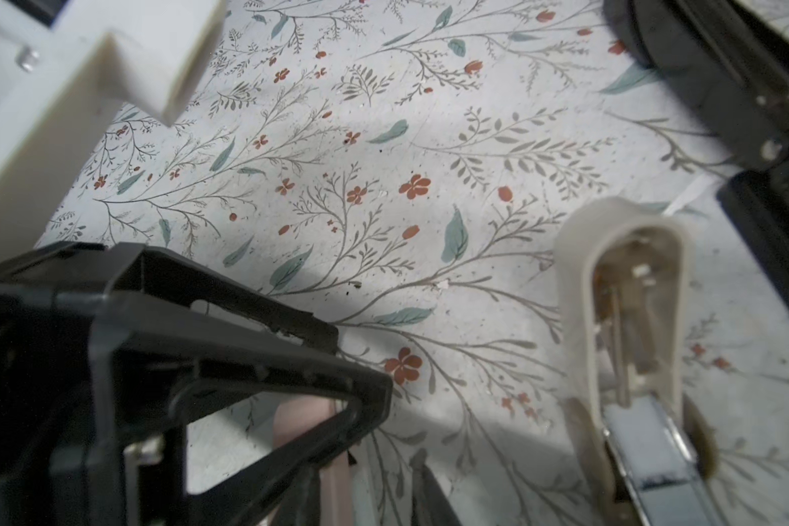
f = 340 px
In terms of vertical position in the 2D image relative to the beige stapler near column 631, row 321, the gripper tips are further down.
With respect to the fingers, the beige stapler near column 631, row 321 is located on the right.
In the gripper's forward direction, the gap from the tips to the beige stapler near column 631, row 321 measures 1.0 centimetres.
